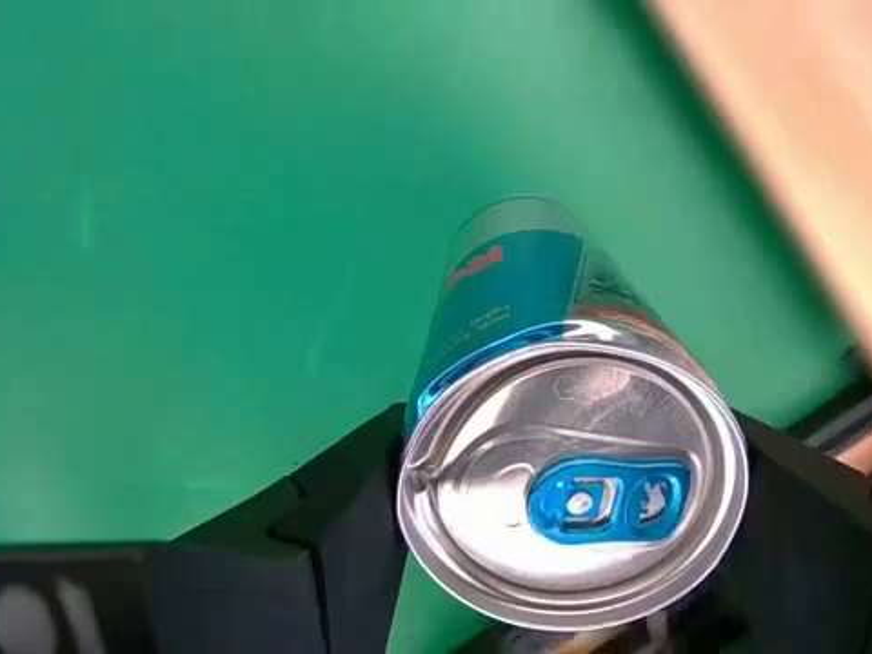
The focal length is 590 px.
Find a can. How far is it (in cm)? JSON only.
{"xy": [571, 489], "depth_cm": 8.7}
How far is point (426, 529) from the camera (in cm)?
8.3
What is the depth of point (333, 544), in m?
0.066
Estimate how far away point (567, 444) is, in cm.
8.6
